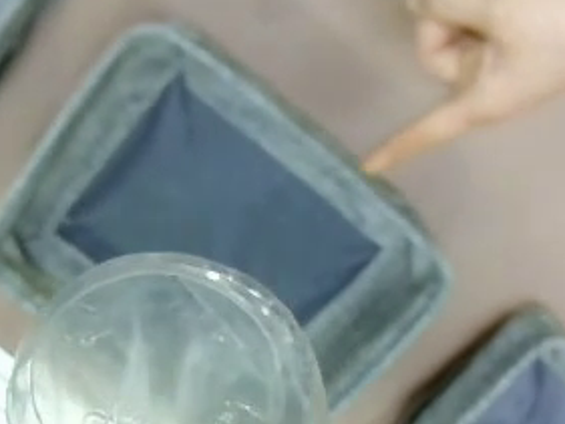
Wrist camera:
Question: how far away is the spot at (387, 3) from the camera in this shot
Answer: ~0.541 metres.

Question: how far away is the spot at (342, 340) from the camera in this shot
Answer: ~0.581 metres.

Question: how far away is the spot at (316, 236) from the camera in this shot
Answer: ~0.574 metres.

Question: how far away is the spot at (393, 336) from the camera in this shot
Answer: ~0.531 metres.

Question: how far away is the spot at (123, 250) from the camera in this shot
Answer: ~0.569 metres.

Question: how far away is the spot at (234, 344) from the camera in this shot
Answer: ~0.110 metres.

